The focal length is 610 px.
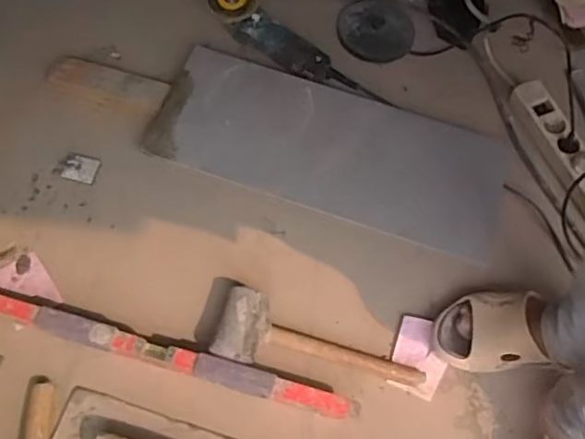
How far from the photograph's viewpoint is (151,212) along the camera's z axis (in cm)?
98.5

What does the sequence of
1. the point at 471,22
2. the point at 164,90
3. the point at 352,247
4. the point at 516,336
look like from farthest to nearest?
the point at 471,22 > the point at 164,90 > the point at 352,247 > the point at 516,336

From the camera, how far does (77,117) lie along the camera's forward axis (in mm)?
1051

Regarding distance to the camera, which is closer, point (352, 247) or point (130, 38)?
point (352, 247)

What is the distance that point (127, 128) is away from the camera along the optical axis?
3.500ft

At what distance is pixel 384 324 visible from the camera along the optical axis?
0.95 meters

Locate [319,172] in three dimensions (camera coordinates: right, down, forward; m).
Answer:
(0.045, -0.078, 1.019)

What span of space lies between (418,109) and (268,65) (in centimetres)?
28.5

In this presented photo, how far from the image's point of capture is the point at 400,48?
118.6 centimetres

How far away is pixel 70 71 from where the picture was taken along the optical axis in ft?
3.49

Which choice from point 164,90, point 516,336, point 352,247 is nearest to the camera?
point 516,336

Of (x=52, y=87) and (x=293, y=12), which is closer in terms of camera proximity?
(x=52, y=87)

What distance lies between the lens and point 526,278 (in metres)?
0.97

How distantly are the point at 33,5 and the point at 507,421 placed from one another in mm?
1088

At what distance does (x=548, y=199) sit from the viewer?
3.415 feet

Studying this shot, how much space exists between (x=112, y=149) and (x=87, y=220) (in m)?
0.15

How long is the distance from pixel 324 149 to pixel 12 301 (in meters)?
0.53

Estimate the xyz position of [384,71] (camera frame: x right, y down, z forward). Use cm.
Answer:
(17.4, -28.0, 115.6)

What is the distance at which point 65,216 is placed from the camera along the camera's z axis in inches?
38.60

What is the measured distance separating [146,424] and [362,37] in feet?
2.62

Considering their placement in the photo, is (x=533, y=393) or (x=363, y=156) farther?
(x=363, y=156)

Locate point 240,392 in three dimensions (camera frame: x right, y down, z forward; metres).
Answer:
(-0.076, 0.252, 0.890)

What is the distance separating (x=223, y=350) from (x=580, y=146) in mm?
710
